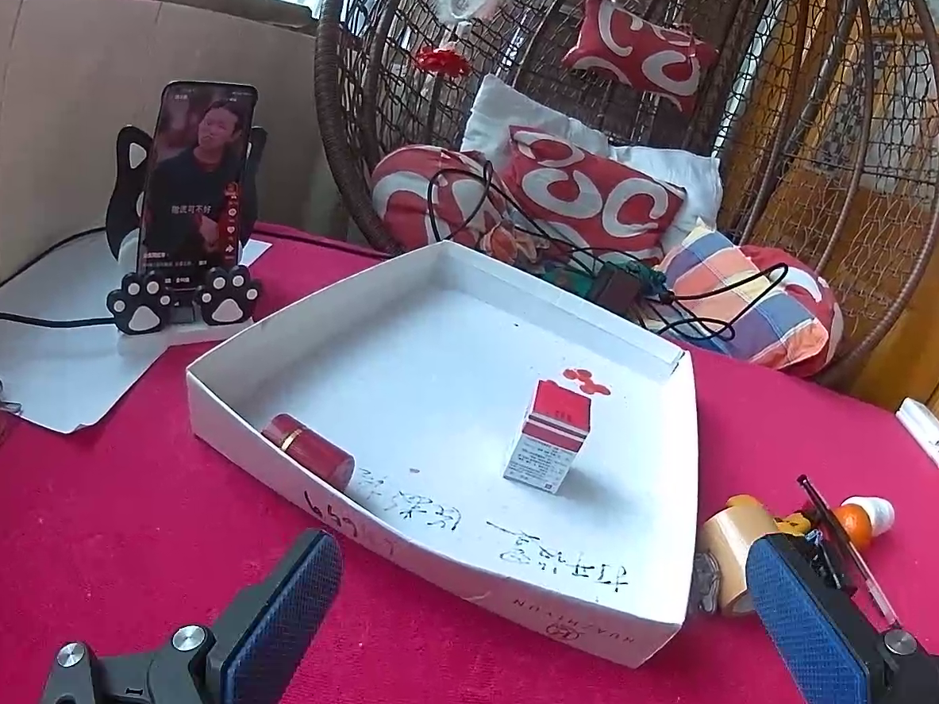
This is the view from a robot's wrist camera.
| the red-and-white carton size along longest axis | 5.7 centimetres |
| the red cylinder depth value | 19.3 centimetres |
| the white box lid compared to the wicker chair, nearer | The white box lid |
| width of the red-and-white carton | 3.2 centimetres |
